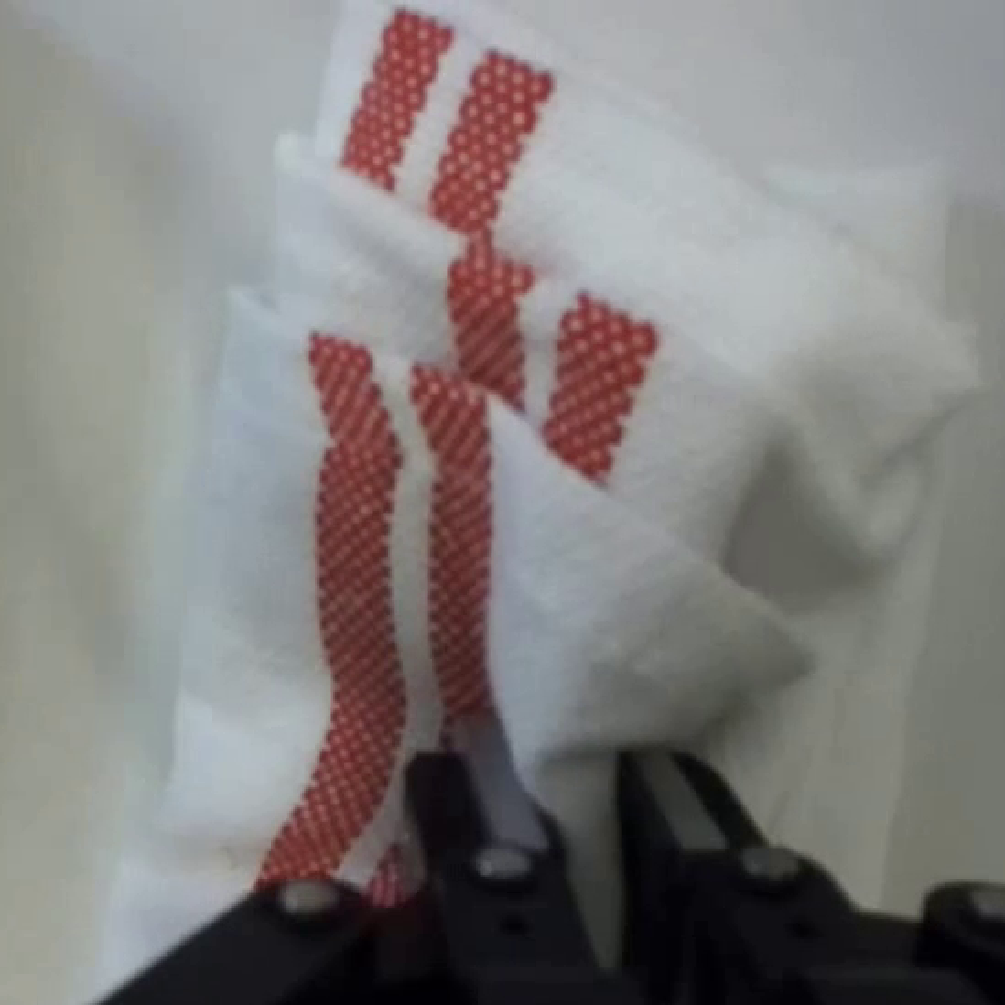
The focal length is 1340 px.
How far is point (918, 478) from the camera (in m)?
0.150
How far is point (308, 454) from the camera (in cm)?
15.4
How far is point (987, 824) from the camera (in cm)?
17.3
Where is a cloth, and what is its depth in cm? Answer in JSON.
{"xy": [581, 359], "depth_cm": 14.0}
